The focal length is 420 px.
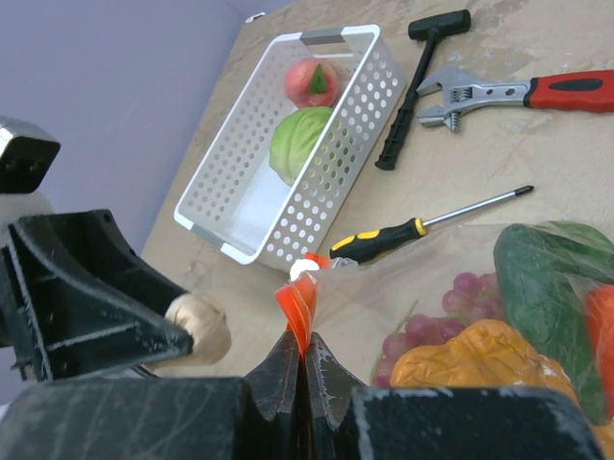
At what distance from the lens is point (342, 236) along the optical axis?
47.3 cm

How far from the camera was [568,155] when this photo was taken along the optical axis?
1.141ft

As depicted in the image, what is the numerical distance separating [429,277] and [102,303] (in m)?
0.279

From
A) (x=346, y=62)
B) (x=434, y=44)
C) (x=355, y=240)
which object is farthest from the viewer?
(x=346, y=62)

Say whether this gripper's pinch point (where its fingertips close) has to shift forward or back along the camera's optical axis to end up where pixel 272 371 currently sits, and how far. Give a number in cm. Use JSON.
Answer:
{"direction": "back", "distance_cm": 4.9}

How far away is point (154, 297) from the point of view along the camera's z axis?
28.6cm

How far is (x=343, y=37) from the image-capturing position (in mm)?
494

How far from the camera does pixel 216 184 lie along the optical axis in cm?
58.8

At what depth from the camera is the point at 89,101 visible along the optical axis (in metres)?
0.720

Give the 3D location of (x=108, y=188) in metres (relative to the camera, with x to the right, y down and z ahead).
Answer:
(-0.357, -0.075, 0.750)

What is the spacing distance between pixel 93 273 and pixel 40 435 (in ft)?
0.960

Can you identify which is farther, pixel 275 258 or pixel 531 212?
pixel 275 258

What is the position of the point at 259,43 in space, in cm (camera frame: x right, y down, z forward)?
(-9.3, -36.5, 81.7)

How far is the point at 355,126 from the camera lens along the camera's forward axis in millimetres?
460

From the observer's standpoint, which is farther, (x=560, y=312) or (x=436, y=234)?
(x=436, y=234)

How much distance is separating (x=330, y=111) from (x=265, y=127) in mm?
173

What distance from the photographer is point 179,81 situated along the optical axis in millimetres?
833

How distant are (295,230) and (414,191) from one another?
132 mm

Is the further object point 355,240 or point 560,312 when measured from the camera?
point 355,240

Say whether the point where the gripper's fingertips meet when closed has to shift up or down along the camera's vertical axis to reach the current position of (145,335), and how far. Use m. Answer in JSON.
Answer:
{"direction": "down", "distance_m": 0.024}

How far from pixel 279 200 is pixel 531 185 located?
31.3 cm

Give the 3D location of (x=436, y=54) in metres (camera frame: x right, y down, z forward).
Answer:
(0.154, -0.210, 0.496)

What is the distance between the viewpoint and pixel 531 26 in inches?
16.71

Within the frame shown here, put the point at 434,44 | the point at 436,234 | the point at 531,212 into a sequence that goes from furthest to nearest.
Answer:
the point at 434,44
the point at 436,234
the point at 531,212

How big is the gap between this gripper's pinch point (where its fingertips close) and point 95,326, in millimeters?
159

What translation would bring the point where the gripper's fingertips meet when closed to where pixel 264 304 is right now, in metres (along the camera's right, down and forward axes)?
(-0.050, 0.053, 0.364)

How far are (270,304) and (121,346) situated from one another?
10.51 inches
